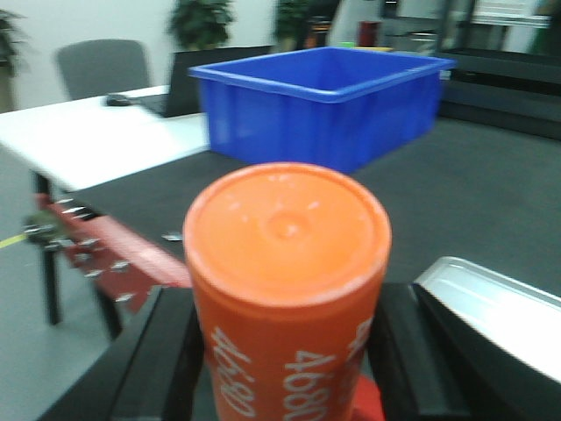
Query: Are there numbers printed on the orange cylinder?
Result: Yes, white numbers
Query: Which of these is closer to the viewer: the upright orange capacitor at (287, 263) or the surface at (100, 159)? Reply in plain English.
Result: Looks like the upright orange capacitor at (287, 263).
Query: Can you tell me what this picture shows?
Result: A black gripper is around an orange cylinder with white numbers on it, above a dark work surface with a blue bin and a pale tray, and there are a white table and a chair in the background.
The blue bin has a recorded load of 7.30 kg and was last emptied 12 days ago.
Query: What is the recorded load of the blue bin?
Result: 7.30 kg
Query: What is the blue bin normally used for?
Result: Holding or storing items
